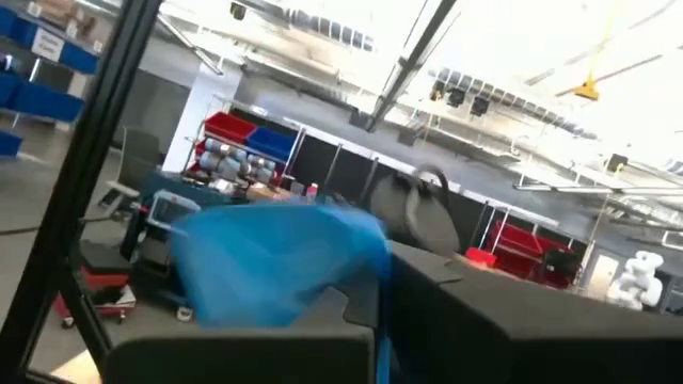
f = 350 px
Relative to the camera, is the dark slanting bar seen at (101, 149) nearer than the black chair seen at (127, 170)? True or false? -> True
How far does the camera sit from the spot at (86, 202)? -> Roughly 0.49 meters
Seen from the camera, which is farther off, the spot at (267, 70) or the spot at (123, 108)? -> The spot at (267, 70)
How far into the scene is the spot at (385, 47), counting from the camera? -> Roughly 4.03 meters
